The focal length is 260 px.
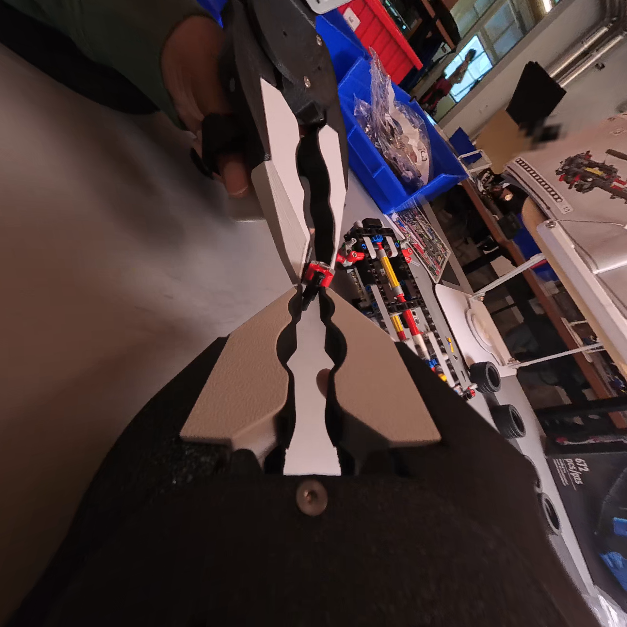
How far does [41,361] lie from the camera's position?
0.386 ft

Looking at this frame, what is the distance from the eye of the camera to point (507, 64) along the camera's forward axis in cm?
371.2

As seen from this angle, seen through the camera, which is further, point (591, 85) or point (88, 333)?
point (591, 85)

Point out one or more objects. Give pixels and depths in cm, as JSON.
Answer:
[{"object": "open manual", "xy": [576, 183], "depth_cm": 37.8}, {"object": "blue bin", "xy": [390, 146], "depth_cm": 40.9}]

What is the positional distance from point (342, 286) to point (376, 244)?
5.6 cm

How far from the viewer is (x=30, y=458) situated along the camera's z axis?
0.10 meters

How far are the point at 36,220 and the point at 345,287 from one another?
235 mm

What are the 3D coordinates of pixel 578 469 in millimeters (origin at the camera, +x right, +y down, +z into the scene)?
(391, 229, 388)

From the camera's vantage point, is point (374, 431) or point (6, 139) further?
point (6, 139)

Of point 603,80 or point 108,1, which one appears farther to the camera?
point 603,80

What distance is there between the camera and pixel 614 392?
125.0 centimetres

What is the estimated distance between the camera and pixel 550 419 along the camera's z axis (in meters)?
1.10

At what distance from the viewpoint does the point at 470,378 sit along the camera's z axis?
38.0 cm

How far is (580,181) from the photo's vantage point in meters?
0.38

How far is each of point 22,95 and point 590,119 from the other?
17.831ft

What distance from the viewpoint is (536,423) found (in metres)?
0.47

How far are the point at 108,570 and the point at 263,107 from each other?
0.17 metres

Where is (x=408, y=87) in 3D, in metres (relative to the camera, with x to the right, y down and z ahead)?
(1.057, -2.527, 2.940)
